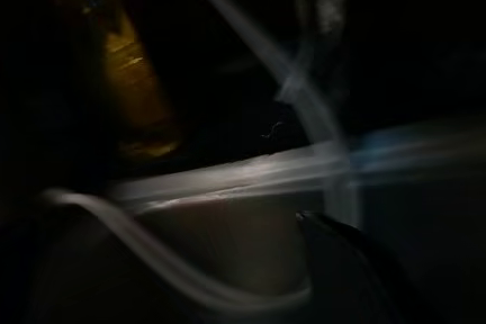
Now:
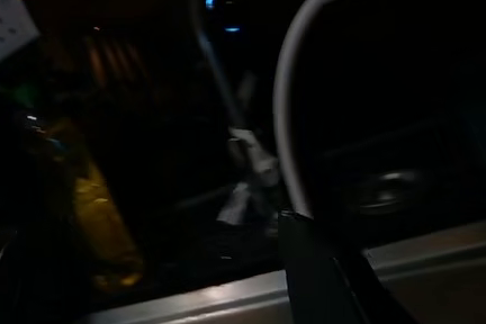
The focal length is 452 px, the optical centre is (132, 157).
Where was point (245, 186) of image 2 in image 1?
[305, 51]
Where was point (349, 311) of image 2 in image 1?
on the gripper
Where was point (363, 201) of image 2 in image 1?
[448, 78]
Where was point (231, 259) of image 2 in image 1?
[274, 135]
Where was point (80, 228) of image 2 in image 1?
[109, 92]
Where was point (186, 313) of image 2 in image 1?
[218, 189]
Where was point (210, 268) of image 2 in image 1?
[250, 143]
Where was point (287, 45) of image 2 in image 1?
out of view
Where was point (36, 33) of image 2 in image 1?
out of view
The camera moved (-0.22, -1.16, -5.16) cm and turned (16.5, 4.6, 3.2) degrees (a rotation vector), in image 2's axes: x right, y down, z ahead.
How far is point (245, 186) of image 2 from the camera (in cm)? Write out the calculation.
Same point in image 1: (305, 51)
Lens distortion: small
With the camera's turn undone = (305, 51) rotated by (-16.5, -4.6, -3.2) degrees = (258, 176)
Disparity in x = 258 - 245 = 13 px
Pixels from centre = 258 - 132 = 126 px
Depth = (focal length × move right - pixels from centre × move ahead) / disparity = (452 × (-0.22) - 126 × (-5.16)) / 13 = (-99.44 - (-650.16)) / 13 = 550.72 / 13 = 42.4 cm
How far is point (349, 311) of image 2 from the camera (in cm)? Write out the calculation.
Same point in image 1: it moves with the camera, so can't triangulate
Depth ≈ 7.1 cm
